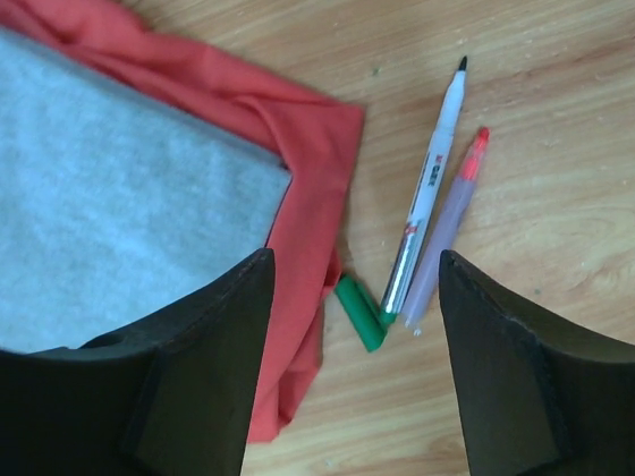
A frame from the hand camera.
How far to the side of the end effector does the white pen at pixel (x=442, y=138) lie (inches)?
Answer:
Right: 1.8 inches.
Quick one: depth of the green pen cap at pixel (x=358, y=305) (inches)?
Answer:
8.9 inches.
How deep is the white pen relative to the fingertips, in the gripper's pointing direction (inches)?
Answer:
2.9 inches.
